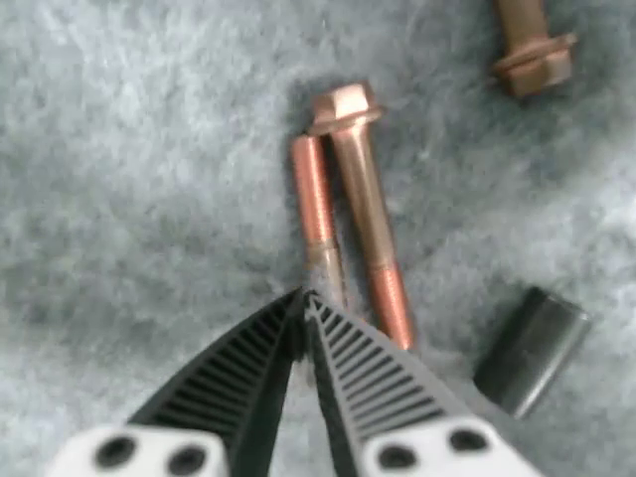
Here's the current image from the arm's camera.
What is the depth value of the bolt at (312, 193)? No need to be exact. 0.12 metres.
how far is it point (627, 186) to the bolt at (312, 193)
No need to be exact. 0.09 metres.
Please tell me the depth of point (284, 146) as seen from the camera. No need to be exact. 0.12 metres.
How far does the camera sit from the loose sleeve at (533, 347)? No need to be exact. 0.12 metres.
Distance from the loose sleeve at (533, 347) to the table at (118, 199)? No need to be exact. 0.12 metres.
Compute the depth of point (168, 119) in camera coordinates. No need to be exact. 0.12 metres.
What's the camera's distance to the table at (118, 199)? No need to be exact. 0.12 metres.
What depth does the camera see point (364, 128) at? No need to be exact. 0.11 metres.
